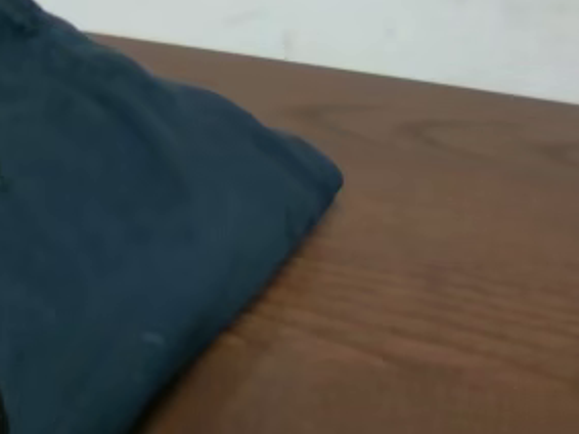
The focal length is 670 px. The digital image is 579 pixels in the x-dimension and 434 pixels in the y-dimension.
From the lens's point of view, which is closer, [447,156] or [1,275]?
[1,275]

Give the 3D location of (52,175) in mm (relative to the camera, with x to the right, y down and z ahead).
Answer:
(-99, -18, 282)

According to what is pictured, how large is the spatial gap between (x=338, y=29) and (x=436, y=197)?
0.209m

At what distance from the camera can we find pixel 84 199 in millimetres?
280

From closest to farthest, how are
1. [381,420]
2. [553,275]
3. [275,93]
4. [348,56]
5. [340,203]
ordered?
1. [381,420]
2. [553,275]
3. [340,203]
4. [275,93]
5. [348,56]

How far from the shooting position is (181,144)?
1.066 ft

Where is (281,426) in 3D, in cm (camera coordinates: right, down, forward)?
(-0.3, 8.8, 28.9)

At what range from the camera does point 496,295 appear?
37.0 cm

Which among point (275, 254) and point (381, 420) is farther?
point (275, 254)

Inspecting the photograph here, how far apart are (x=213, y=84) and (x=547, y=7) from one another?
0.954 ft

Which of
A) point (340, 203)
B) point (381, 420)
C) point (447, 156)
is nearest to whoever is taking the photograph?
point (381, 420)

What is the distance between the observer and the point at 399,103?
1.821 ft

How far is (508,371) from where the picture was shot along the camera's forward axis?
32.5 centimetres

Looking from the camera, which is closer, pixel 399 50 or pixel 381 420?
pixel 381 420

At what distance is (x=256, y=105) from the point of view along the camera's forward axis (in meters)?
0.523

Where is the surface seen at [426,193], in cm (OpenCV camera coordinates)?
(9.3, -1.6, 44.7)

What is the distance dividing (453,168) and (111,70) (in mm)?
253

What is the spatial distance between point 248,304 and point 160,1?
0.344 m

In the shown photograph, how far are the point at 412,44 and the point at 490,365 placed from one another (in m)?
0.337

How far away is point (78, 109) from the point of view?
0.318m

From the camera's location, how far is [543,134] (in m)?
0.538

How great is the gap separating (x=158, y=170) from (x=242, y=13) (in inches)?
12.35

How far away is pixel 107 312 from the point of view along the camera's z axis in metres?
0.253
